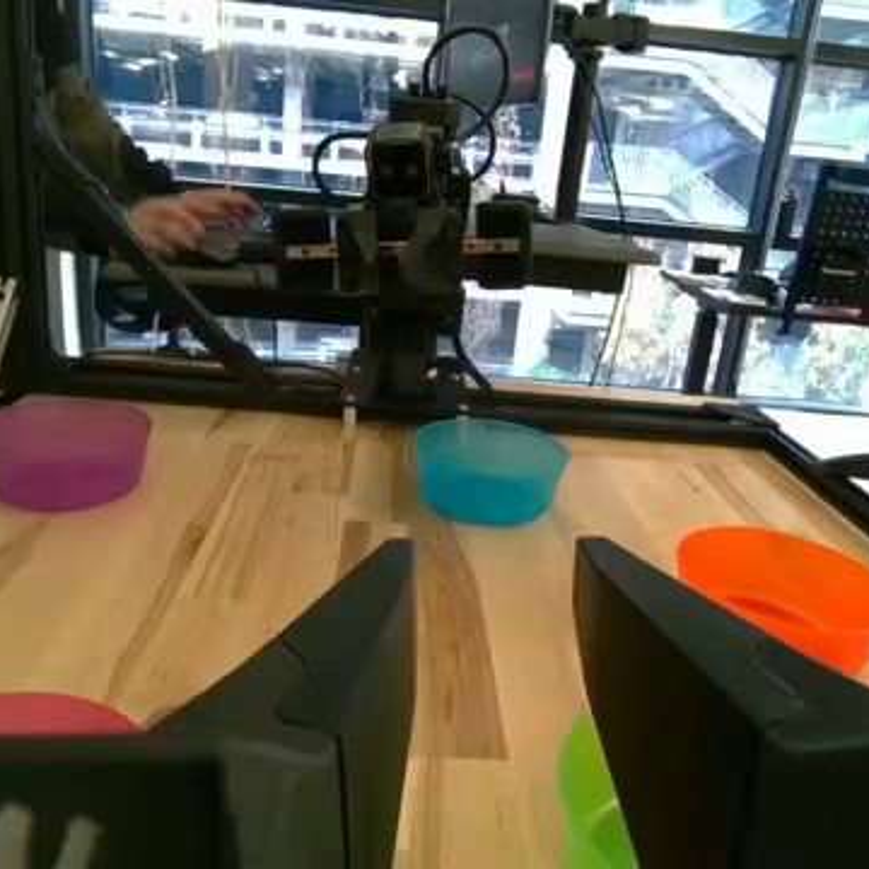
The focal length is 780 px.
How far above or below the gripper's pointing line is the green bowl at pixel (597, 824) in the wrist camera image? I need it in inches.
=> 7.9 inches down
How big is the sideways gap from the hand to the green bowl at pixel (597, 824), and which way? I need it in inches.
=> 2.2 inches to the right
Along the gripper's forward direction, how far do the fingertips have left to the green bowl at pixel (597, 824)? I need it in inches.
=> approx. 5.6 inches
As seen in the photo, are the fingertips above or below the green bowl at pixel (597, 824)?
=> above
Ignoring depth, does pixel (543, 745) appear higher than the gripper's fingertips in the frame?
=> no
